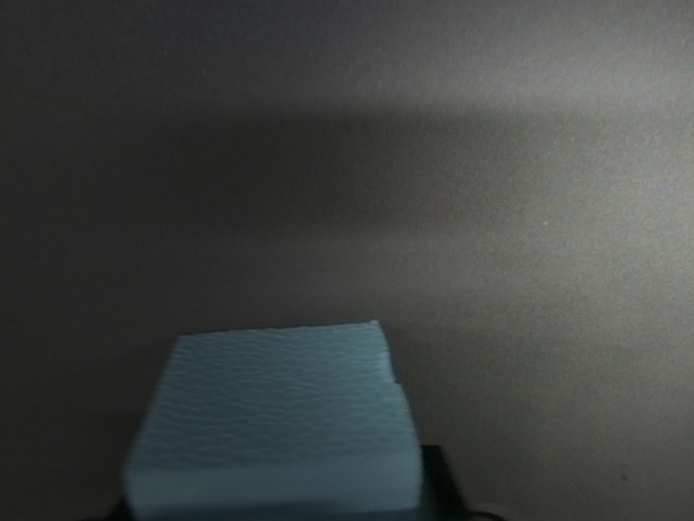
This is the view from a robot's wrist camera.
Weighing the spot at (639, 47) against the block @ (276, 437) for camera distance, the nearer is the block @ (276, 437).
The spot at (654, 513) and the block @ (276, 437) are 0.151 meters apart.
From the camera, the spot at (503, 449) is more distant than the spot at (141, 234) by 0.028 meters.
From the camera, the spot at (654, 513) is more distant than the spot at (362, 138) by 0.044 meters.
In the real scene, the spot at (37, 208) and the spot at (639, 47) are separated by 0.157 meters, point to point.
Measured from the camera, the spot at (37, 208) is 0.143 meters away.
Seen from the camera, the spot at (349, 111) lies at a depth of 0.141 meters.
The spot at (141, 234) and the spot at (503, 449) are 0.126 meters apart.
